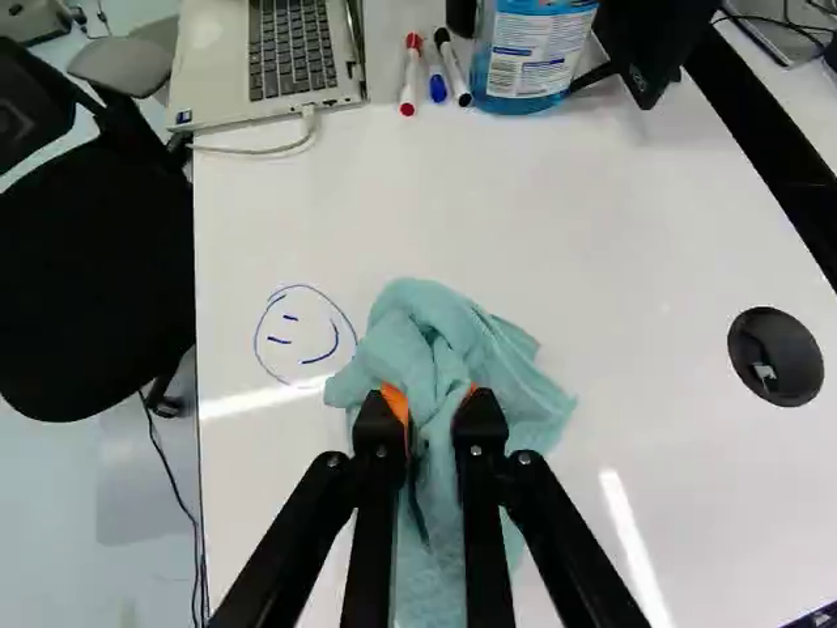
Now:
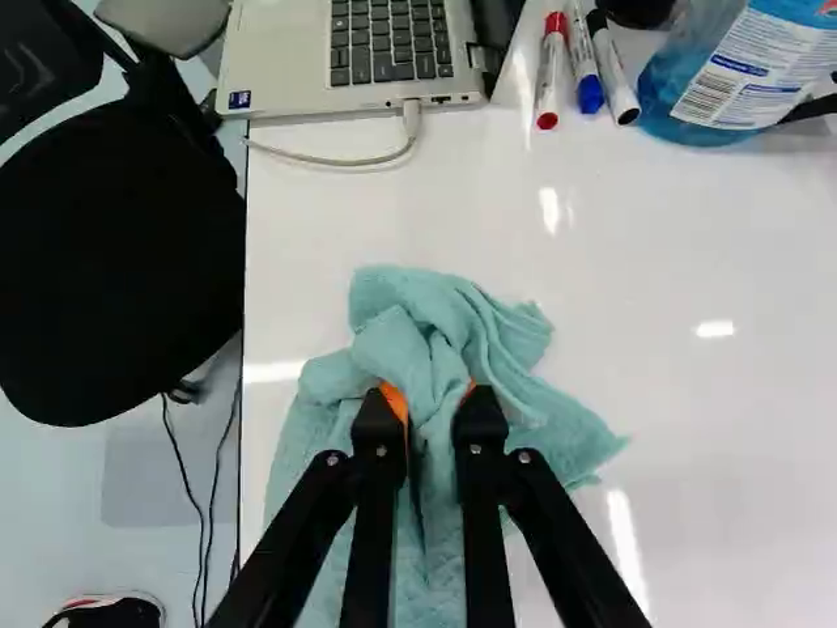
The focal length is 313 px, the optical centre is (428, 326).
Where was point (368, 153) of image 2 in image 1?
[279, 144]
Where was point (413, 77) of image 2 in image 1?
[309, 89]
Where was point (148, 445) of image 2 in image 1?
[137, 462]
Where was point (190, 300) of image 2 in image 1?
[162, 294]
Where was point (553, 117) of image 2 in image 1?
[410, 105]
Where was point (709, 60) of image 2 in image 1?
[492, 51]
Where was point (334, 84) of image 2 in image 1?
[252, 99]
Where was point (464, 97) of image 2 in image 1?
[347, 99]
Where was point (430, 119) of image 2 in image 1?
[324, 117]
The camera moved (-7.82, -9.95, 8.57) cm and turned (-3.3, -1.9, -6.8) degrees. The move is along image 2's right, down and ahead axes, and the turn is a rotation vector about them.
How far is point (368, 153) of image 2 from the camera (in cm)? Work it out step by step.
Match in image 1: (279, 144)
Lens distortion: small
With the camera's turn undone = (279, 144) rotated by (3.3, 1.9, 6.8) degrees = (310, 105)
Parallax in x = 310 - 368 = -58 px
Pixels from centre = 310 - 428 = -118 px
Depth = (focal length * move right - pixels from centre * move ahead) / parallax = (313 * (-7.82) - (-118) * 8.57) / (-58) = (-2447.66 - (-1011.26)) / (-58) = -1436.4 / (-58) = 24.8 cm
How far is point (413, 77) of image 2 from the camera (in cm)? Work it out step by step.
Match in image 1: (309, 89)
Lens distortion: small
With the camera's turn undone = (309, 89) rotated by (3.3, 1.9, 6.8) degrees = (346, 50)
Parallax in x = 346 - 413 = -67 px
Pixels from centre = 346 - 428 = -82 px
Depth = (focal length * move right - pixels from centre * move ahead) / parallax = (313 * (-7.82) - (-82) * 8.57) / (-67) = (-2447.66 - (-702.74)) / (-67) = -1744.92 / (-67) = 26.0 cm
